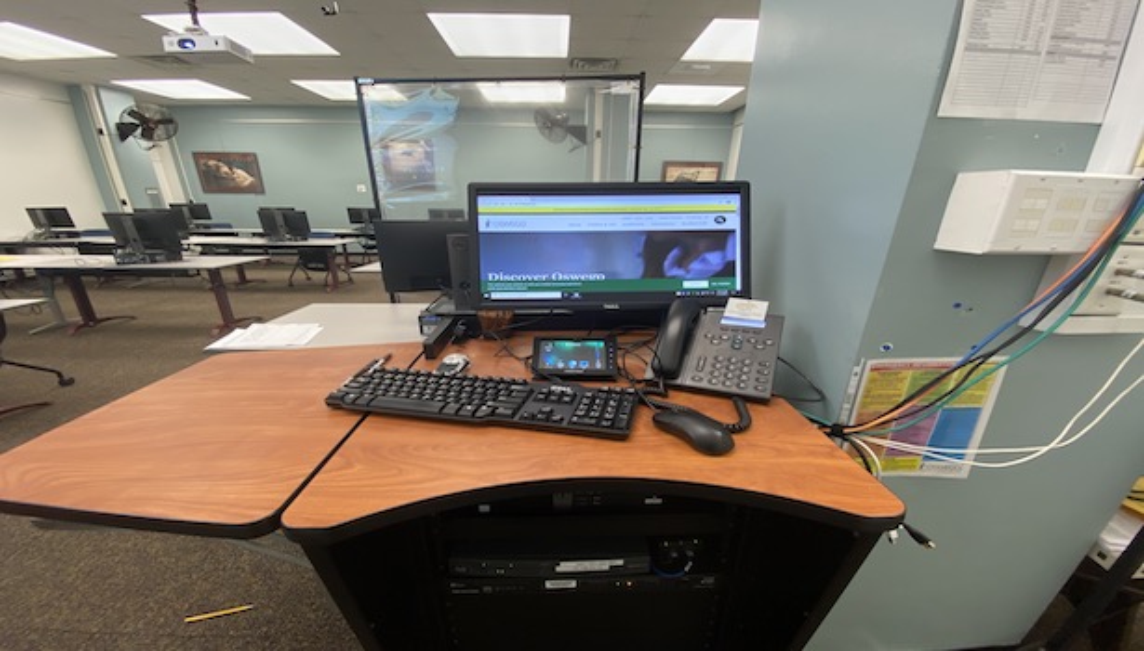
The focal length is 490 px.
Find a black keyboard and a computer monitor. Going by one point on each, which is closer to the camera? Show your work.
Black keyboard: at (490, 400), depth ≈ 70.2 cm
Computer monitor: at (607, 248), depth ≈ 87.2 cm
Depths: 70.2 < 87.2
Answer: black keyboard
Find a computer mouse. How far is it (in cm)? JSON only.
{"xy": [696, 430], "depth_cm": 62.5}
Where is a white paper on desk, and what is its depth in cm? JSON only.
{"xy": [268, 337], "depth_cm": 107.4}
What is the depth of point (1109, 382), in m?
0.736
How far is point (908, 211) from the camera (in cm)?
63.4
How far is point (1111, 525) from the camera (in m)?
0.873
